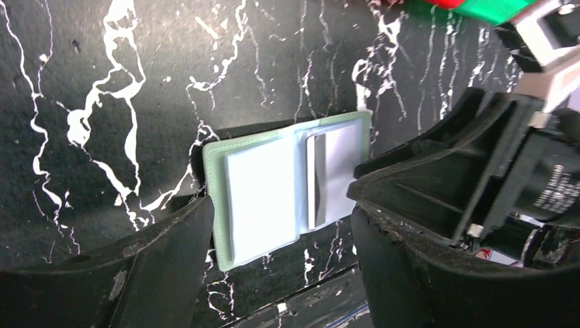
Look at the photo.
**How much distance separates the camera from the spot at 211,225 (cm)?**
14.7 centimeters from the camera.

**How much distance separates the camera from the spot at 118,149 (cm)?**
17.9 centimeters from the camera.

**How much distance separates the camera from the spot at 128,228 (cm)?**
19.4 centimeters from the camera.

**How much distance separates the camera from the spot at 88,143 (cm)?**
17.0 centimeters from the camera.

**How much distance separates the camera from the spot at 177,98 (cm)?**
19.0 centimeters from the camera.

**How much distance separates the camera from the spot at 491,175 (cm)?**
17.8 centimeters from the camera.

